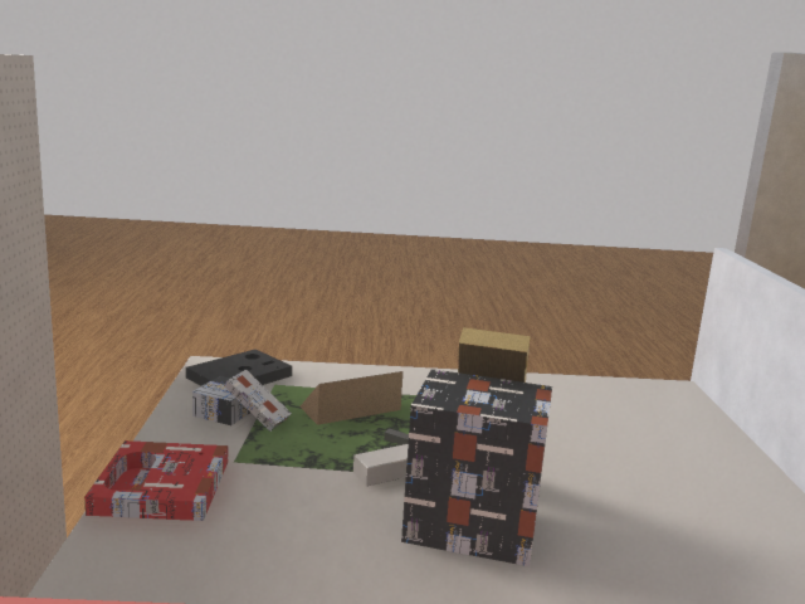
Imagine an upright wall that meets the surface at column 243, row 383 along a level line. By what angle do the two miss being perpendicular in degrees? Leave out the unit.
34
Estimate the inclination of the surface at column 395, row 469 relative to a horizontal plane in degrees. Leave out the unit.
89
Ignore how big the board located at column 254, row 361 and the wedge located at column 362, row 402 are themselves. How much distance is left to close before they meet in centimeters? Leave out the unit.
10
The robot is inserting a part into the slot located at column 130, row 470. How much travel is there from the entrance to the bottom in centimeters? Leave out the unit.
2
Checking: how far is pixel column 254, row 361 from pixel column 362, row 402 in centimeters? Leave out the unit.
23
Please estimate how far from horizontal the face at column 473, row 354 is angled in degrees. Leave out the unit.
70
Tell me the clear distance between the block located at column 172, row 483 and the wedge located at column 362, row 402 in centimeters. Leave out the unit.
16
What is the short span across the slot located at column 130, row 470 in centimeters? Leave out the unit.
4
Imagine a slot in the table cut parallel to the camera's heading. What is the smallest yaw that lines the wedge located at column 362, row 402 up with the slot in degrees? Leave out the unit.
59
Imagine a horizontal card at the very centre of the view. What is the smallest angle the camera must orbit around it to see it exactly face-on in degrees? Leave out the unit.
73
